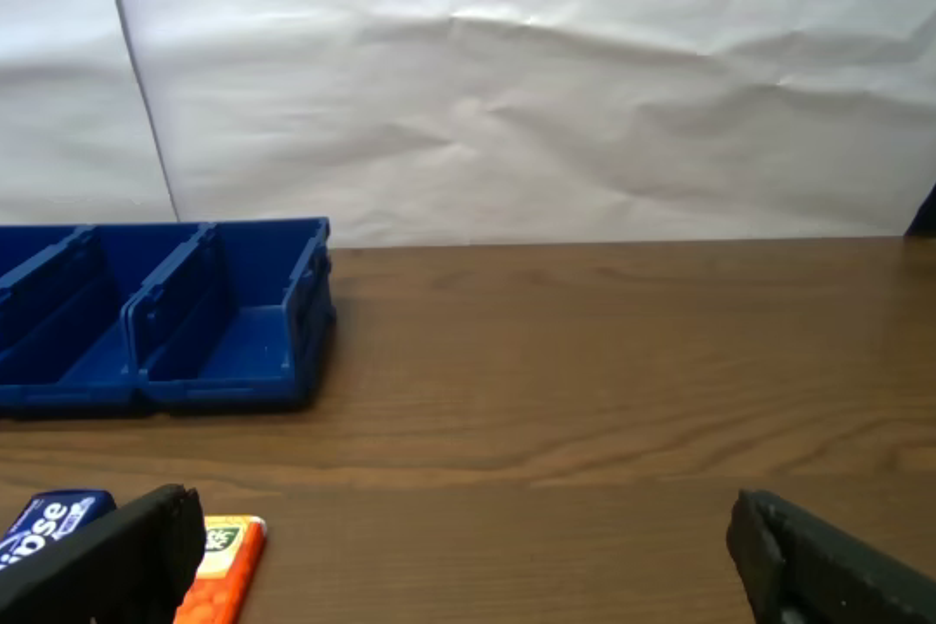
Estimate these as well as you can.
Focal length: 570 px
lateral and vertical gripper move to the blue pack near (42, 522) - left by 7.9 inches / down by 5.3 inches
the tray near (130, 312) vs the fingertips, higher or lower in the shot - higher
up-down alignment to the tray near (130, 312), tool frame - down by 3.3 inches
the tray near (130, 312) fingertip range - 12.4 inches
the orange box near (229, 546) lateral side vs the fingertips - left
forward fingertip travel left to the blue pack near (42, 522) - 4.2 inches
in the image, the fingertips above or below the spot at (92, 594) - above
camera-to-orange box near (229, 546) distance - 10.6 inches
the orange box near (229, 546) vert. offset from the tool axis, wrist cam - down by 5.9 inches
